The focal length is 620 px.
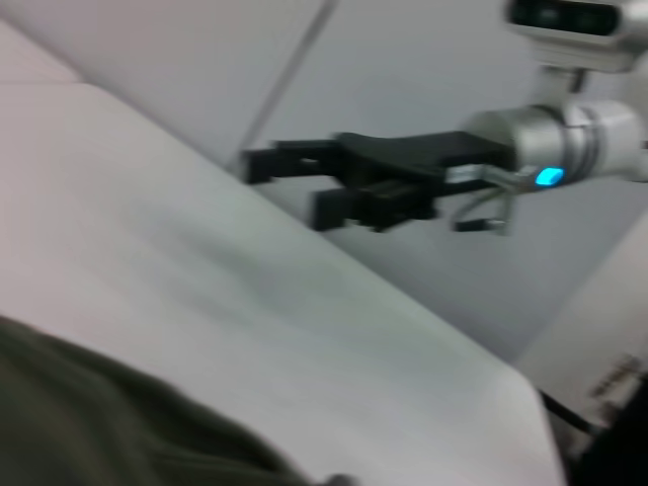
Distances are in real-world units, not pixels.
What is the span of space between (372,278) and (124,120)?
28.9cm

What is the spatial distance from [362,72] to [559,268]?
28.6 cm

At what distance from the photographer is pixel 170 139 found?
2.049 ft

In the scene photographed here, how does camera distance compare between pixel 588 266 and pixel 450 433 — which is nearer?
pixel 450 433

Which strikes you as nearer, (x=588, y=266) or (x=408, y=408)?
(x=408, y=408)

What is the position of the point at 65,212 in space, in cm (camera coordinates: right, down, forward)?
(-15.9, -2.1, 39.2)

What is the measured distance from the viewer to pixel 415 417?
42.6 centimetres

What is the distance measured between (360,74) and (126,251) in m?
0.303

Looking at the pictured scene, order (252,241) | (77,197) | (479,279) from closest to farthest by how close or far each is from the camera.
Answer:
(77,197) < (252,241) < (479,279)

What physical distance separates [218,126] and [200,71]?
0.055m

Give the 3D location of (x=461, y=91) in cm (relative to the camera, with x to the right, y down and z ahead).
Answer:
(13.5, -14.5, 58.3)

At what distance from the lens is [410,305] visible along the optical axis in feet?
2.082

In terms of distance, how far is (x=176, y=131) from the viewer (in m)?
0.629

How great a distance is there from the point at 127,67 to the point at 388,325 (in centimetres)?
36.4

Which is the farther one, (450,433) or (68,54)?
(68,54)

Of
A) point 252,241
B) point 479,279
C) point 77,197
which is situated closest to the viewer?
point 77,197

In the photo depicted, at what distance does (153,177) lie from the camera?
1.697 ft

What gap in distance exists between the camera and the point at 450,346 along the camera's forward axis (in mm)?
587

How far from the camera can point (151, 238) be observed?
1.399 feet

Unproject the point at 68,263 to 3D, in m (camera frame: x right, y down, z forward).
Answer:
(-0.139, 0.010, 0.348)

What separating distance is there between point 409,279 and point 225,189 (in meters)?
0.221

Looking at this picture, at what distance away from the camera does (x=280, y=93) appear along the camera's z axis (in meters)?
0.603

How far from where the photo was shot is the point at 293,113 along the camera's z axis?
0.606 meters
